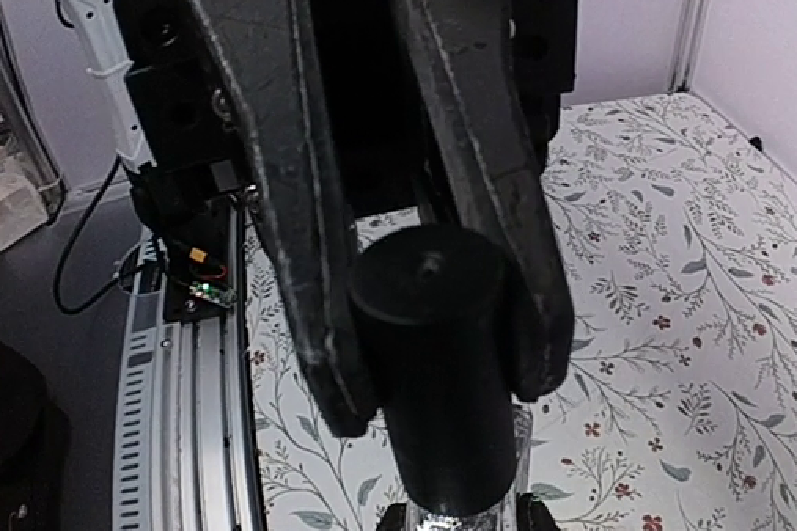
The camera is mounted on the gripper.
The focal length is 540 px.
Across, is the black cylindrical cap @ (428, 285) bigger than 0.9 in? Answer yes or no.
No
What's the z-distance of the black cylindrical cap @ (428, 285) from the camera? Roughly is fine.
About 0.05 m
